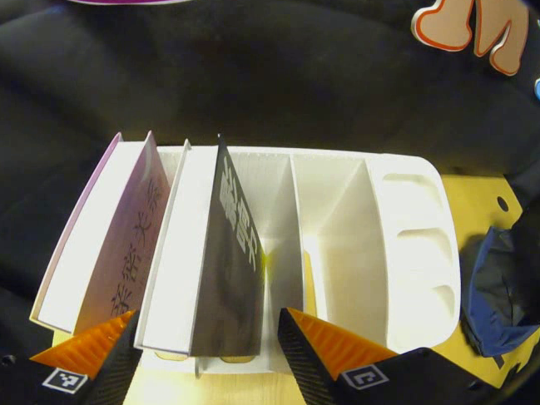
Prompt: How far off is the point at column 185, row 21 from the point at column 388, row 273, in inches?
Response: ~13.2 in.

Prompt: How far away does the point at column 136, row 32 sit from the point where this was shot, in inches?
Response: ~7.6 in.

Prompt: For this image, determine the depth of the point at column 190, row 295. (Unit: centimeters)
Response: ~12.8 cm.

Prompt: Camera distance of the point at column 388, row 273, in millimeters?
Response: ~230 mm.

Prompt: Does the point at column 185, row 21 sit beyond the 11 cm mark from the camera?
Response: Yes.

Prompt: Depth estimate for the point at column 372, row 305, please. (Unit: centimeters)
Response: ~23.5 cm.

